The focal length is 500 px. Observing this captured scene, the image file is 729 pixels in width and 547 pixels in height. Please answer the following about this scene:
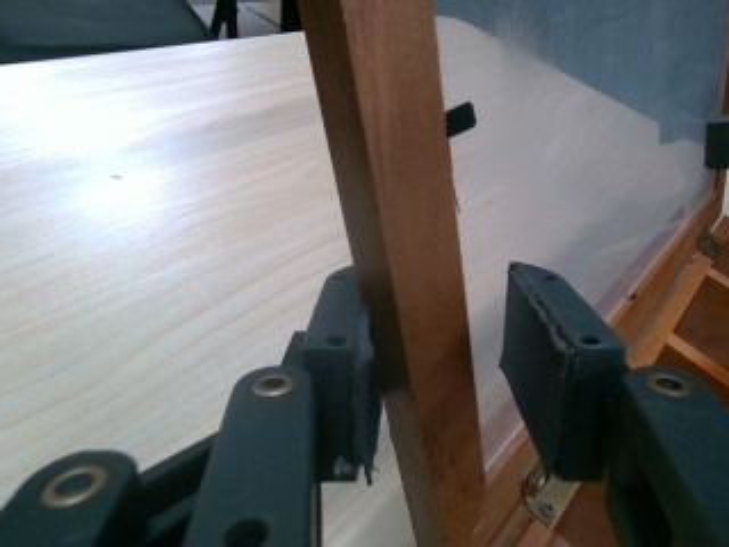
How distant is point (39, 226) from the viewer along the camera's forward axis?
230 millimetres

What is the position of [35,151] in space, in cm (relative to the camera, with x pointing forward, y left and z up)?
(26.6, 17.1, 6.4)

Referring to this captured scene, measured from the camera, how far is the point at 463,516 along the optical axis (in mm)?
96

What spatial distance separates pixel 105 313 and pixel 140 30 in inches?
35.11

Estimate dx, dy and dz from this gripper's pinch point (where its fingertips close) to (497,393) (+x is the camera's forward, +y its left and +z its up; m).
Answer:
(-0.002, -0.014, -0.020)

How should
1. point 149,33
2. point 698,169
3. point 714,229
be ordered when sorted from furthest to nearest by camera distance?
1. point 149,33
2. point 714,229
3. point 698,169

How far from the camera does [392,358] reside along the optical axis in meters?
0.080

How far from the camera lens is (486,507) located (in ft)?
0.335

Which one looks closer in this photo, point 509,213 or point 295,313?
point 509,213

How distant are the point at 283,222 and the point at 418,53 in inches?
8.00

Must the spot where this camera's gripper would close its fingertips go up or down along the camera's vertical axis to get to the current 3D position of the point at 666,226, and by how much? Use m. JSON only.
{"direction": "up", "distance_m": 0.028}

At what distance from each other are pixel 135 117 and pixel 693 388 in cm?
32.3

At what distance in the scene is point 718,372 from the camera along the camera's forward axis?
17.2 centimetres

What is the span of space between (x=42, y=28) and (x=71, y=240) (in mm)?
828

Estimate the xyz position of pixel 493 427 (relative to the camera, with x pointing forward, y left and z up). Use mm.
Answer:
(112, -30, -35)

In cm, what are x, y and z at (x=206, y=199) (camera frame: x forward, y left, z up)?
(26.6, 8.3, 3.9)

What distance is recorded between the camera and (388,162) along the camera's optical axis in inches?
2.66

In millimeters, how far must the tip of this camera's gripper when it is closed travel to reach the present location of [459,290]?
31

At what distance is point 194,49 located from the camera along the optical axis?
1.274ft

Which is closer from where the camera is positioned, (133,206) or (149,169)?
(133,206)

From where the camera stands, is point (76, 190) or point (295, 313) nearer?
point (295, 313)

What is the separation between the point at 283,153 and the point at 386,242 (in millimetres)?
257

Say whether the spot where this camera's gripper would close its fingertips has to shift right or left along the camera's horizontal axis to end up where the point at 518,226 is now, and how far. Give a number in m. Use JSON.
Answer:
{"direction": "right", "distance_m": 0.020}

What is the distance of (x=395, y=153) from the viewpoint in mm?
68

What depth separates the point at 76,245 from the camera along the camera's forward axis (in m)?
0.226

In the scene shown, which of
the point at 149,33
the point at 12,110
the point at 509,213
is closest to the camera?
the point at 509,213

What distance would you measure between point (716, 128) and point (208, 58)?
0.340 meters
